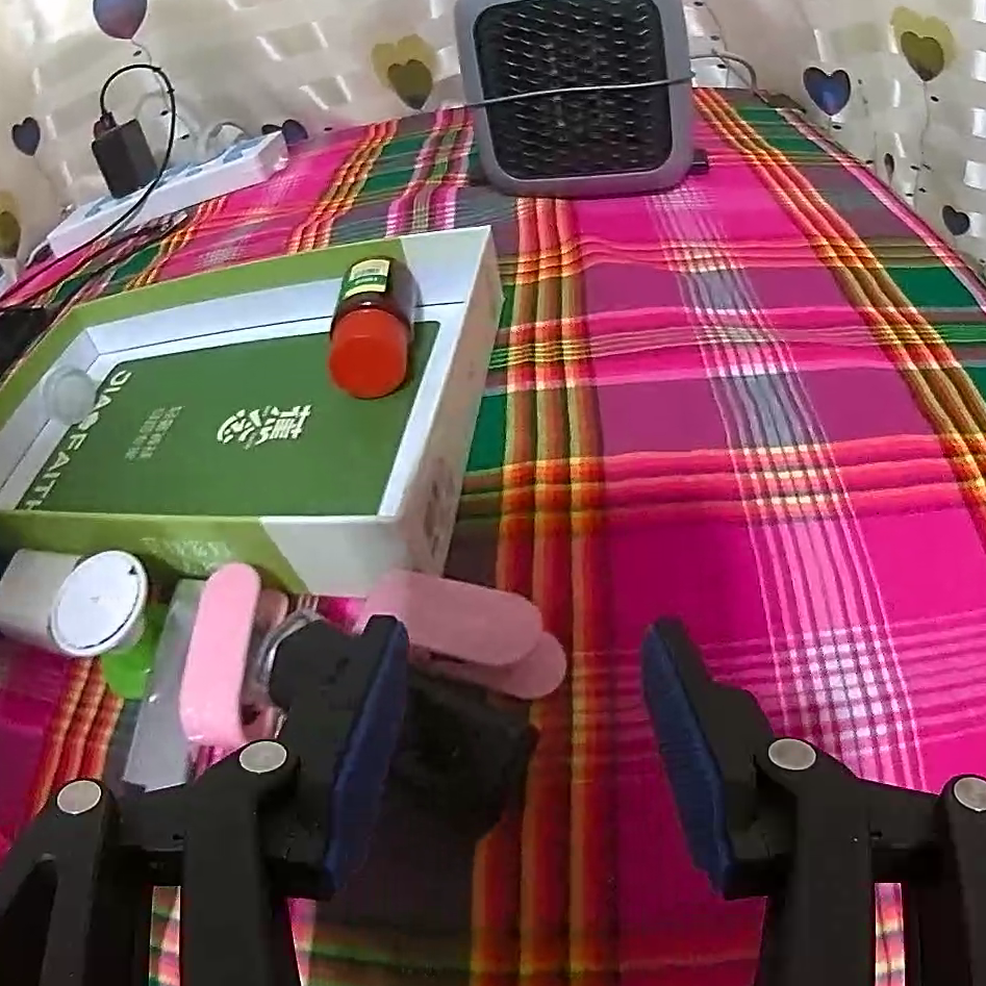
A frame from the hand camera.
- Suppose the right arm holds the pink stapler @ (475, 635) and the left arm holds the grey heater, each across its width. Which arm has its fingers closer together, left arm or right arm?
- right arm
- If a slot were cut just big enough for the pink stapler to pass through lying flat, could the grey heater also pass through it?
- no
